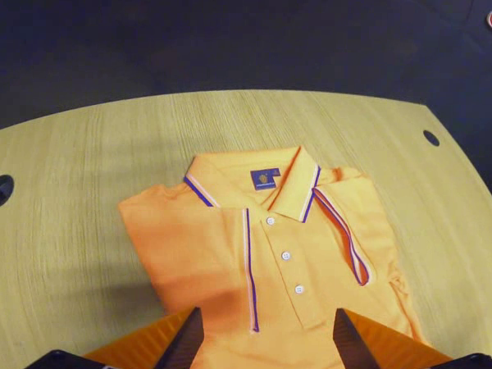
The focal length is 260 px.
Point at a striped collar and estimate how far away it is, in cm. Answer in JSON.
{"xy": [220, 192], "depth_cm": 32.2}
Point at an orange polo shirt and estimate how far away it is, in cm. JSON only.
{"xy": [263, 239], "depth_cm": 31.0}
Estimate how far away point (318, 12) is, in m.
0.264
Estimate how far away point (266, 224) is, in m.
0.320
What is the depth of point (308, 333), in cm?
26.3
